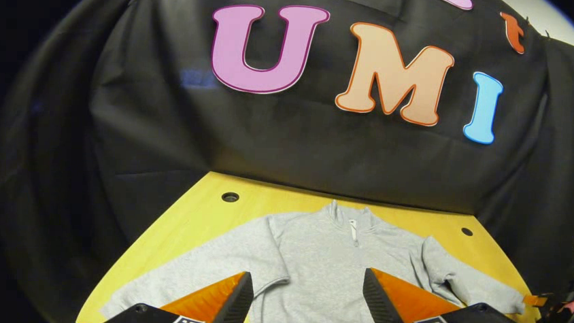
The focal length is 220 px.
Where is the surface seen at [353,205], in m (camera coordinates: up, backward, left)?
(-0.156, -0.657, -0.211)

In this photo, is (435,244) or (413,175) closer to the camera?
(435,244)

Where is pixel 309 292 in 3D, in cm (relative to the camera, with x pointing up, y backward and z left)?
(-27.9, -34.1, -3.5)

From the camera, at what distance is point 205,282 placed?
33.1 cm

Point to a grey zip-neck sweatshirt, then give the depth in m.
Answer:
[317, 271], 0.397 m

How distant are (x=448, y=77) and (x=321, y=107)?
400mm

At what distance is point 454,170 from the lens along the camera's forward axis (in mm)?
559

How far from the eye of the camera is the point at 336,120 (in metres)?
0.581

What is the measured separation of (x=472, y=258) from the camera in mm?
403

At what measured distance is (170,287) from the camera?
0.994ft

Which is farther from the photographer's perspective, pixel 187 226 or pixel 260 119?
pixel 260 119

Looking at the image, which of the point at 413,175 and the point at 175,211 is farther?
the point at 413,175

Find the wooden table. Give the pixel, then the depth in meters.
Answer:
(195,217), 0.506 meters

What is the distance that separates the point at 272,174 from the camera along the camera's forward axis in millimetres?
700

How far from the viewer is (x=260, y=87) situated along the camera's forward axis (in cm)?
57.0

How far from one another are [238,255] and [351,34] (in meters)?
0.659

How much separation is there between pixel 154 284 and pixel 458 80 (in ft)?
3.118

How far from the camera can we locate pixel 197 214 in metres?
0.517

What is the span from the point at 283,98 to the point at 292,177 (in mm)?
279
